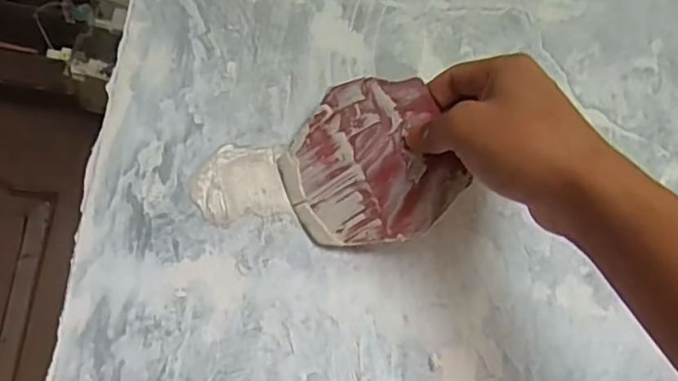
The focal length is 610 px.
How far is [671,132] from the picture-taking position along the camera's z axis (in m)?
0.44

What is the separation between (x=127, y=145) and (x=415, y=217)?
175mm

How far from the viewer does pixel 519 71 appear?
0.31 m

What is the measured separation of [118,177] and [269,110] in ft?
0.33

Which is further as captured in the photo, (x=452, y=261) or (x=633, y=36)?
(x=633, y=36)

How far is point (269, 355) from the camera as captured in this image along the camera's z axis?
35.1 cm

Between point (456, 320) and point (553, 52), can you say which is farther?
point (553, 52)

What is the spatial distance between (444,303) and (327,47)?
182 mm

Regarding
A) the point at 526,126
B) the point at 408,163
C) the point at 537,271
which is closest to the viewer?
the point at 526,126

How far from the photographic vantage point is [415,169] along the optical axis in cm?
35.9

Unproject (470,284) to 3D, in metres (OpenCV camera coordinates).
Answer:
(0.083, 0.059, 0.387)

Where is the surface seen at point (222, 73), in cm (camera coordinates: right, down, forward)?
(-7.4, -7.4, 38.7)

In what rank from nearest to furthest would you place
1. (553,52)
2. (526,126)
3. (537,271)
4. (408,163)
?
(526,126), (408,163), (537,271), (553,52)

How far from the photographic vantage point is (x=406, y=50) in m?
0.42

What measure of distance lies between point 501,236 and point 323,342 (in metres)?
0.13

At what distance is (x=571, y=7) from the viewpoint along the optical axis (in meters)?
0.45

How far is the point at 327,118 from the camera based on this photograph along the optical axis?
374 mm

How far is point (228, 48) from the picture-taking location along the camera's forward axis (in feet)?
1.29

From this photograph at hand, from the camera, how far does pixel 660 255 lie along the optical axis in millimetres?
249

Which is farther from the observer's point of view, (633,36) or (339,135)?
(633,36)

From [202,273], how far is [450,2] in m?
0.25

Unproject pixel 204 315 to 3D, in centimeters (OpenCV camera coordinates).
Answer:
(-7.7, 7.1, 34.9)

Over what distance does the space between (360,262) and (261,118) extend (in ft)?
0.35
